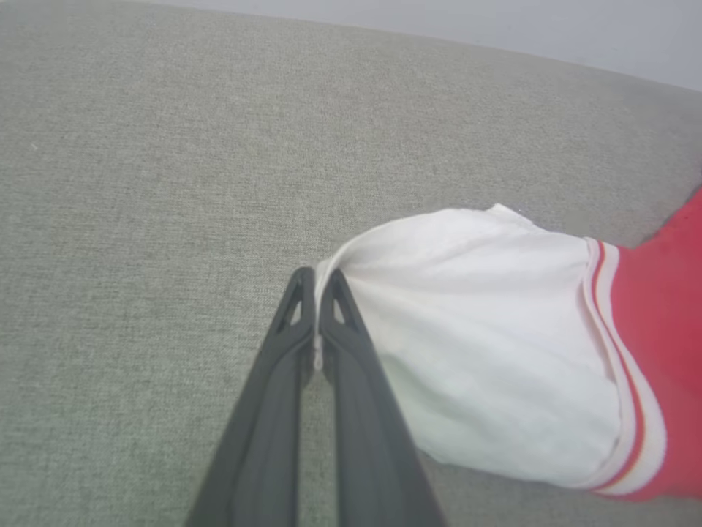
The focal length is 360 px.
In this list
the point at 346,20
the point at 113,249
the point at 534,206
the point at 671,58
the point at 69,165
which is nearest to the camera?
the point at 113,249

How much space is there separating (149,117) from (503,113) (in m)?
0.269

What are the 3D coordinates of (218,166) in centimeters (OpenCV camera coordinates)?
(-7.8, -5.7, 20.5)

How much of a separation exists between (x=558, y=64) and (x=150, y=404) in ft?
1.600

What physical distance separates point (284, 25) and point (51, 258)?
0.966 feet

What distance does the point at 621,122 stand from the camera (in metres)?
0.326

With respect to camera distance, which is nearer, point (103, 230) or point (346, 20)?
point (103, 230)

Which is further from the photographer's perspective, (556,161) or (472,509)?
(556,161)

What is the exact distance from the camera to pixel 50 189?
0.580 ft

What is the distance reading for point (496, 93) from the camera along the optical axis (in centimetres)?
31.6

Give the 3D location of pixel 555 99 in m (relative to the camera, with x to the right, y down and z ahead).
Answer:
(0.189, -0.151, 0.330)

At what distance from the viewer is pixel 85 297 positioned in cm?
15.2

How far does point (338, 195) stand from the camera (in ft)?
0.690

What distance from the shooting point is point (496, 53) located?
38.2 cm

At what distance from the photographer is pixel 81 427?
13.0cm

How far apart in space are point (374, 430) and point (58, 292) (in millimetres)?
161

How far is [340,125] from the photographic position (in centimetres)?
24.8
